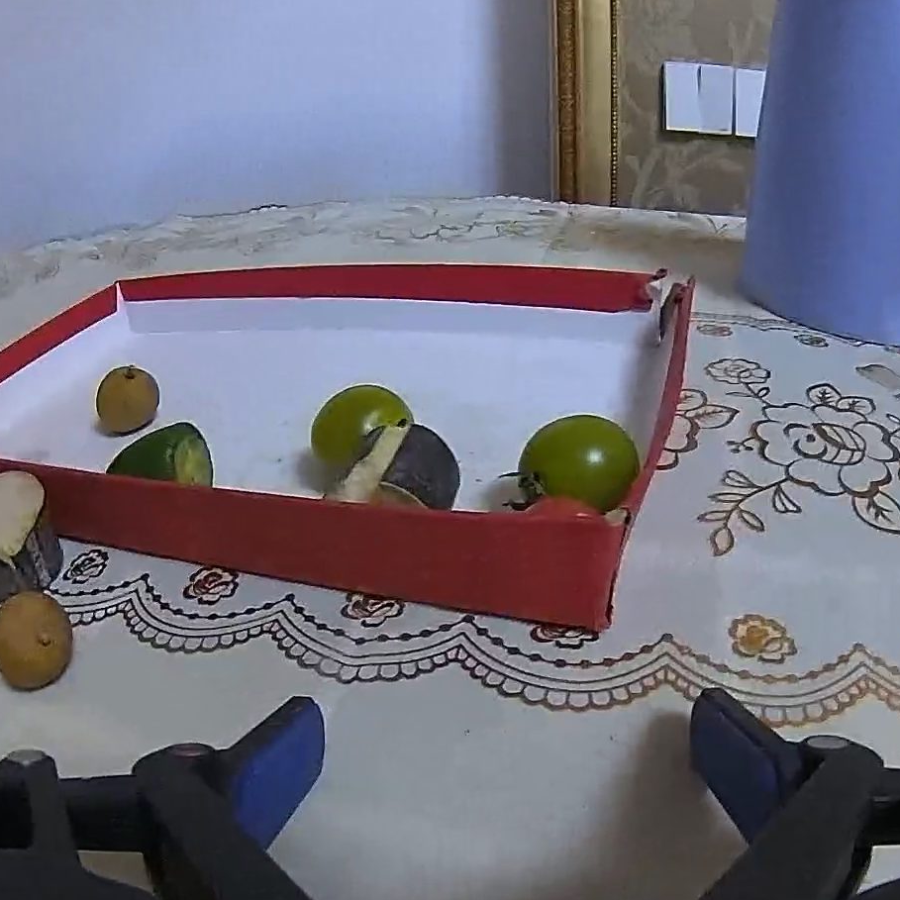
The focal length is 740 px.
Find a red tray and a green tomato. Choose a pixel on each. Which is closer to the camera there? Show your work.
Red tray: at (359, 544), depth ~ 18.6 cm
Green tomato: at (356, 420), depth ~ 22.8 cm
Compare the depths: 18.6 < 22.8
Closer to the camera: red tray
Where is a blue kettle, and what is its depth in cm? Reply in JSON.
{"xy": [884, 141], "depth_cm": 29.6}
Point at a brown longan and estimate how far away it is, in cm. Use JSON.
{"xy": [127, 398], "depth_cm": 26.9}
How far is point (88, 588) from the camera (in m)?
0.207
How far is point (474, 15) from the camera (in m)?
0.776
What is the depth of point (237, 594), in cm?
20.3
